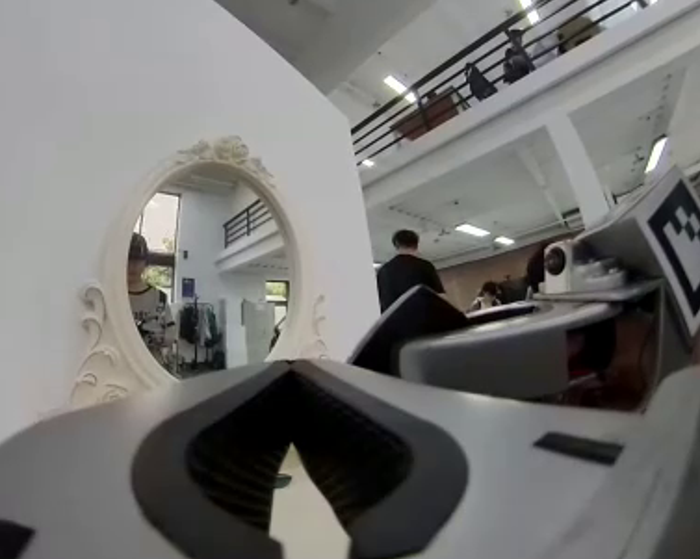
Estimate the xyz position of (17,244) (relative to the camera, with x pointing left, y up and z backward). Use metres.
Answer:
(0.606, 0.035, -0.290)

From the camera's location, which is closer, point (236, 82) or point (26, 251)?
point (26, 251)

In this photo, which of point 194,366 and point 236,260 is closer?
point 194,366

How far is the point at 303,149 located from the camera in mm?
925

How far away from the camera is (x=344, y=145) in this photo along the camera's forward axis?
3.782 ft

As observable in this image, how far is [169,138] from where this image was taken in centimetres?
54.2

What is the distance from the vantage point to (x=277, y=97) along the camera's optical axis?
2.854ft

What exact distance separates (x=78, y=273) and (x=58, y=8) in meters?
0.803

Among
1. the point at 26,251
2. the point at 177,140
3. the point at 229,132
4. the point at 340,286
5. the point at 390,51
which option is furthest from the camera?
the point at 390,51

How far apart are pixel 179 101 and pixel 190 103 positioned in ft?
0.110

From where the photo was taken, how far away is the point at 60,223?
35.4 cm

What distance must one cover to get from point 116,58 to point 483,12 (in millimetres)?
3378

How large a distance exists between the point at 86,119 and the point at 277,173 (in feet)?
1.831

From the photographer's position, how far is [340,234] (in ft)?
3.260

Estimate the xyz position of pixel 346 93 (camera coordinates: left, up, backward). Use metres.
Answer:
(-0.055, 2.112, -2.833)

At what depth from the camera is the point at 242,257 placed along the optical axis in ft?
2.387

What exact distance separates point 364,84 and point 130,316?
3410 mm

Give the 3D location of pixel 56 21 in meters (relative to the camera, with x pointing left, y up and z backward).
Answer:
(0.741, 0.678, -0.275)

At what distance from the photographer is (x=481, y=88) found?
95.17 inches

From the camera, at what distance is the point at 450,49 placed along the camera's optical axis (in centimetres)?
249.9

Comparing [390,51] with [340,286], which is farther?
[390,51]

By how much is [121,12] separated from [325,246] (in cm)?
103.2

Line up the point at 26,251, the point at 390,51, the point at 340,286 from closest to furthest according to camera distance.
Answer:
the point at 26,251 → the point at 340,286 → the point at 390,51
